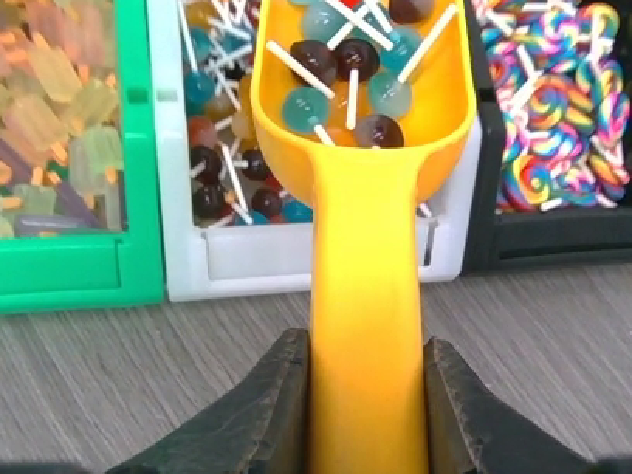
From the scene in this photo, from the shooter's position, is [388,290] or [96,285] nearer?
[388,290]

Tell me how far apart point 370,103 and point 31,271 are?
135 millimetres

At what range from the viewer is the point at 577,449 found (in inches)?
11.28

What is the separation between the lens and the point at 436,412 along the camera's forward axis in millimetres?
105

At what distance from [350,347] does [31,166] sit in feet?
0.699

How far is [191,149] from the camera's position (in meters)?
0.291

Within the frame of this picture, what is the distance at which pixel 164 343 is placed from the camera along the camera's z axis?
28.2 cm

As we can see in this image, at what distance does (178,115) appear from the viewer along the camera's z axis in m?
0.237

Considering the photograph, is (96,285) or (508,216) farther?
(508,216)

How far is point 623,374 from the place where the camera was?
1.002 ft

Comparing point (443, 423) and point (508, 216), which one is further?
point (508, 216)

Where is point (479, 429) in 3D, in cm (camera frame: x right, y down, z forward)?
(2.2, 2.6, 8.7)

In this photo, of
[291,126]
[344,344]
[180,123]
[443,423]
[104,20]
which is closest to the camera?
[443,423]

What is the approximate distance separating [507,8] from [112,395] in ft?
0.839

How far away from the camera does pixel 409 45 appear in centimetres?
20.4

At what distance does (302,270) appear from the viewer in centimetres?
26.6

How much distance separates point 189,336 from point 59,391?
53 mm

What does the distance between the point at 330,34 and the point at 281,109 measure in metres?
0.035

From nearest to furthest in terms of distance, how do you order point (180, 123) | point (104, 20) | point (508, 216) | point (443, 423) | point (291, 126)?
point (443, 423) → point (291, 126) → point (180, 123) → point (508, 216) → point (104, 20)

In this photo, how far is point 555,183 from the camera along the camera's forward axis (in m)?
0.314

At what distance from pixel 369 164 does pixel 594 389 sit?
209 mm

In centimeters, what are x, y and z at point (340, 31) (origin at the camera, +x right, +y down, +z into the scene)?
(0.8, -6.2, 20.5)

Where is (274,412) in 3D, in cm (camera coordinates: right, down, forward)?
(-0.6, 2.6, 9.8)
